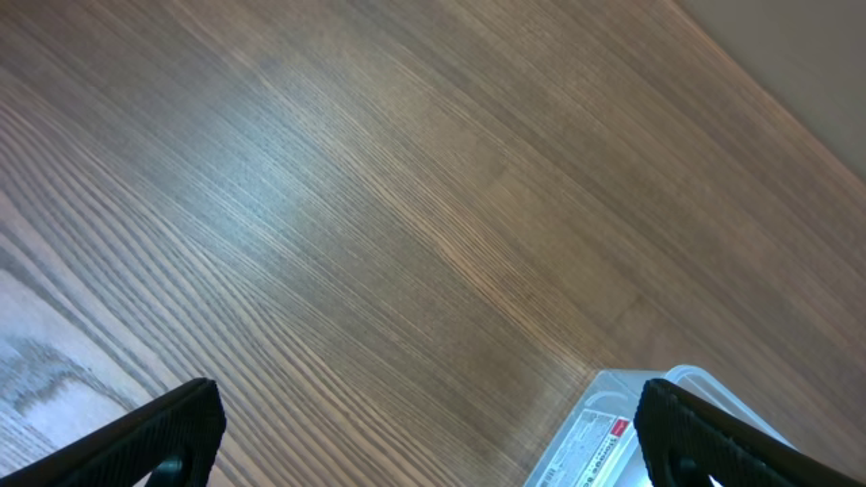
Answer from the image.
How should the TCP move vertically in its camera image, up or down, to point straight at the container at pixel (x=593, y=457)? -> down
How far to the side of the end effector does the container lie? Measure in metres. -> right: 0.103
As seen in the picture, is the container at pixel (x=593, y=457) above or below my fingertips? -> below
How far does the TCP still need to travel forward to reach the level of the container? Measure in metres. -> 0.121
